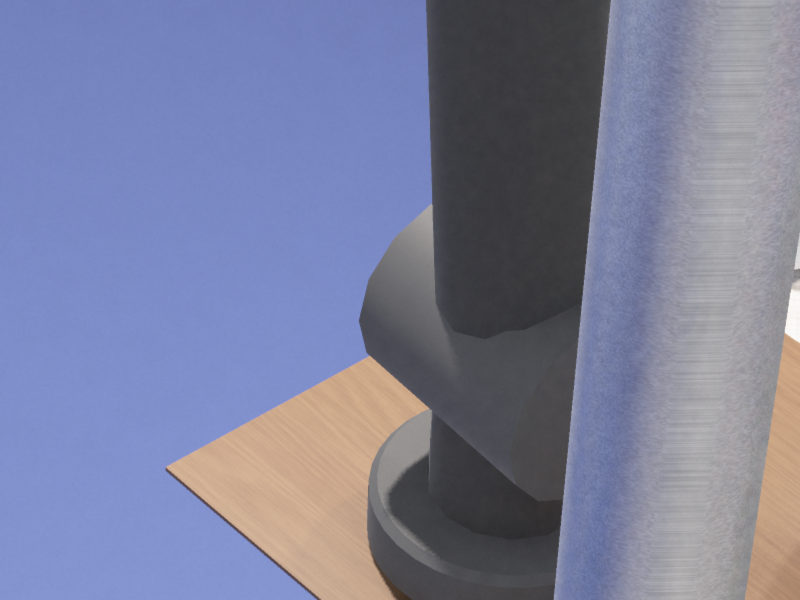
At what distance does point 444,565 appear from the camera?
57.57 inches

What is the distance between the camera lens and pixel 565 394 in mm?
1394

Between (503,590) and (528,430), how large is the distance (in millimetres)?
102

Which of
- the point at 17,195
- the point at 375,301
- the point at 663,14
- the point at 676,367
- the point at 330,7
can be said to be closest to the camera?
the point at 663,14

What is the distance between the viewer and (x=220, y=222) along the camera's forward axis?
2.695 m

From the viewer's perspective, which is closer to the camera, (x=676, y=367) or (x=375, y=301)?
(x=676, y=367)

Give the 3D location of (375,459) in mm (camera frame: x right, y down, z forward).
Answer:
(-12, 77, 1518)

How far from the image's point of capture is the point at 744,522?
97.7 cm

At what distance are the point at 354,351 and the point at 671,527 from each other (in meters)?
1.613

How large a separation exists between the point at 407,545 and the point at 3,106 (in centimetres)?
141.5

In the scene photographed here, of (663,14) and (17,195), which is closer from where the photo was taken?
(663,14)

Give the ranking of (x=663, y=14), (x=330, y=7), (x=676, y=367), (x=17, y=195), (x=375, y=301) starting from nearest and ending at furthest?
(x=663, y=14)
(x=676, y=367)
(x=375, y=301)
(x=17, y=195)
(x=330, y=7)

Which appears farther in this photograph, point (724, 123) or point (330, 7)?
point (330, 7)

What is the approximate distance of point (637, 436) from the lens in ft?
3.094

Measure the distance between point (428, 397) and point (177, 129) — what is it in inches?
54.58

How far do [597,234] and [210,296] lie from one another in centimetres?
171.4

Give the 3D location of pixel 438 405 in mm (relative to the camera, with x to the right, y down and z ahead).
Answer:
(17, 48, 1433)

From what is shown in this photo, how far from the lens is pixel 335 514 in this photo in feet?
5.034

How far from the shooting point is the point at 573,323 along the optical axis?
1.383 meters

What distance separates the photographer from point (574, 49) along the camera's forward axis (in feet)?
4.245

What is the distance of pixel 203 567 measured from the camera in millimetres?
2373

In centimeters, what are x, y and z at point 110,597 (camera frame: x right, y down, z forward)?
(-21.5, 22.1, 234.5)

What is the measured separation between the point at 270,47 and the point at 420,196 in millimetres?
256
